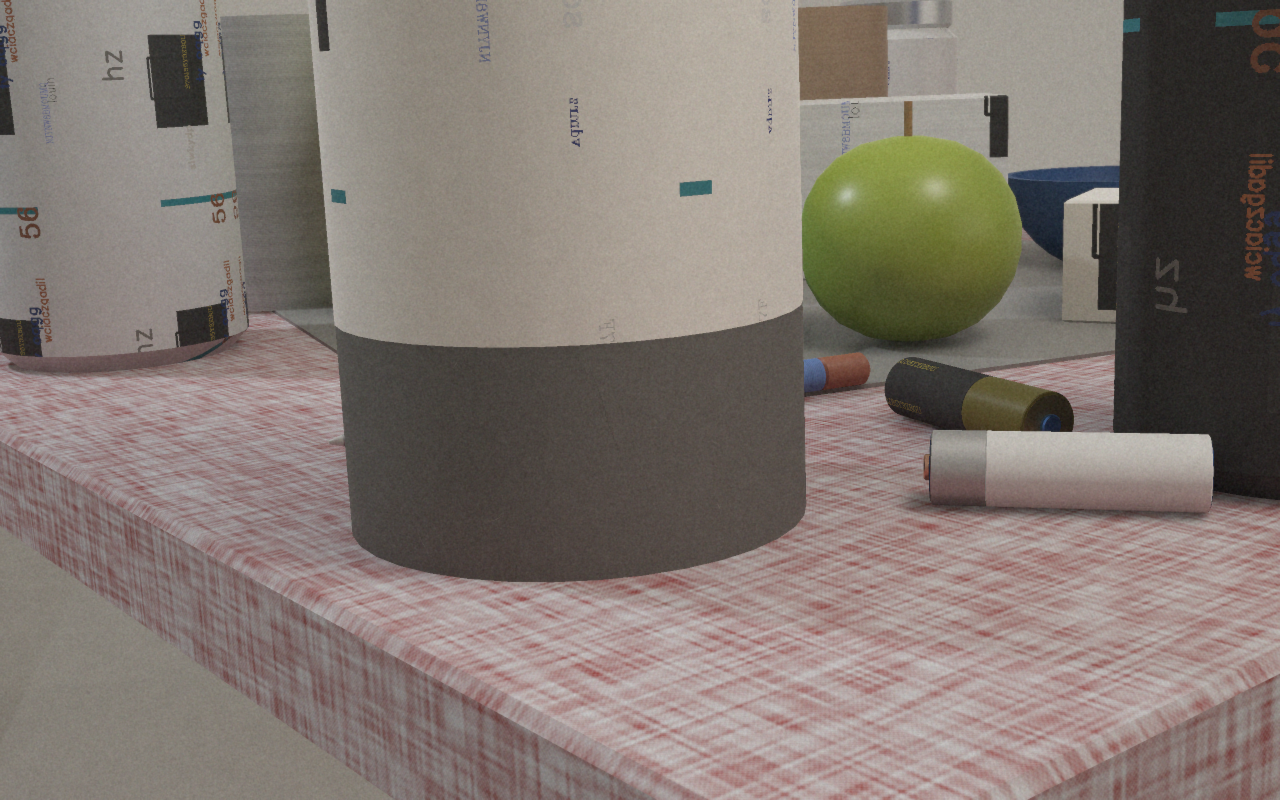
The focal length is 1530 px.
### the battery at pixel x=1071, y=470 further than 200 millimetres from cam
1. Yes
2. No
1. Yes

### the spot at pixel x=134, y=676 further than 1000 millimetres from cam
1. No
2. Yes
2. Yes

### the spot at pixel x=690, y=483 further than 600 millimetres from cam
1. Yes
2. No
2. No

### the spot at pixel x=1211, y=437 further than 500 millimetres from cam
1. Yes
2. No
2. No

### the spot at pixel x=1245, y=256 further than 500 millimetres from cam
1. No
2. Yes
1. No

